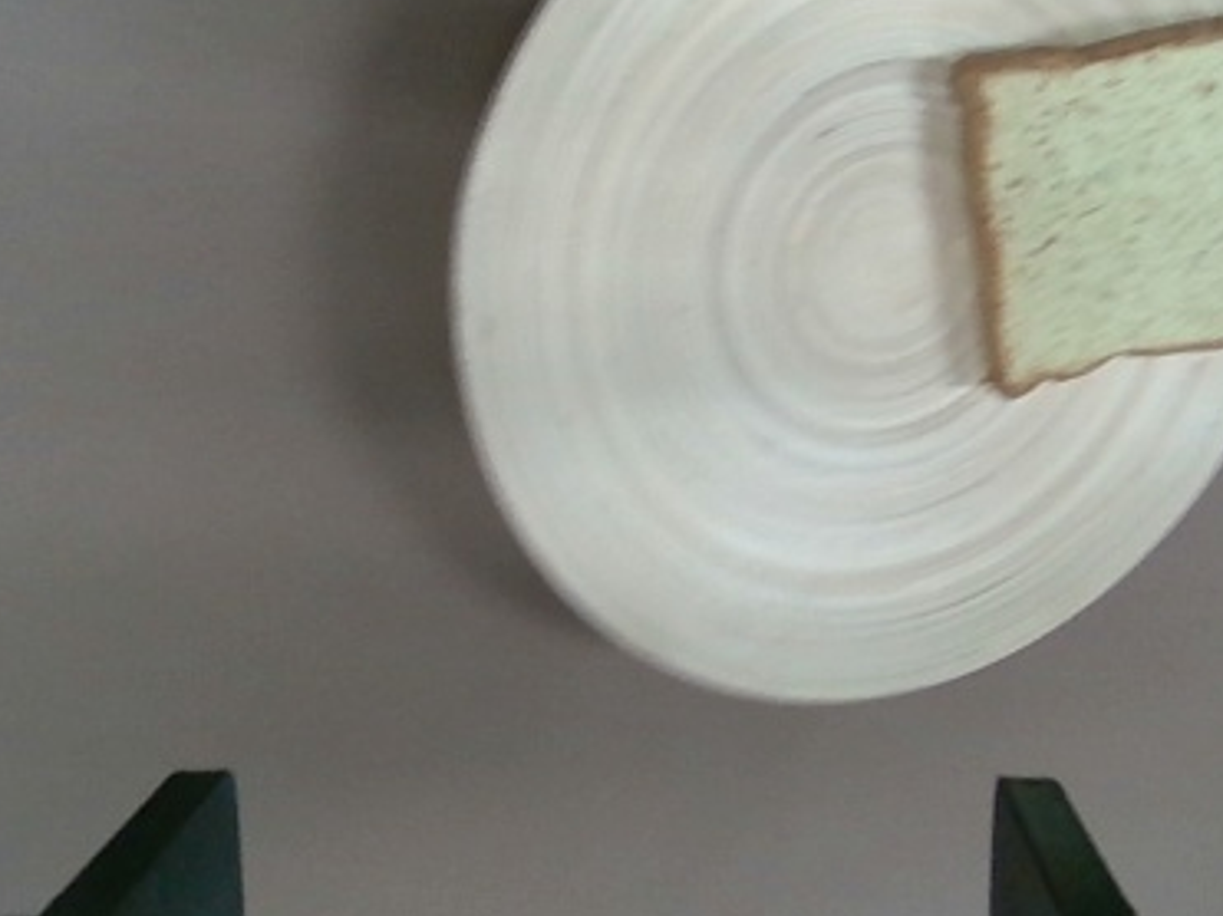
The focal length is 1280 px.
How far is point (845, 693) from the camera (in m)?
0.448
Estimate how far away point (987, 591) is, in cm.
47.1
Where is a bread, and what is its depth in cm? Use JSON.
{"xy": [1188, 189], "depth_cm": 42.2}
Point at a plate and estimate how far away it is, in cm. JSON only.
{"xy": [746, 439], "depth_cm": 43.2}
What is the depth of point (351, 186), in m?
0.373
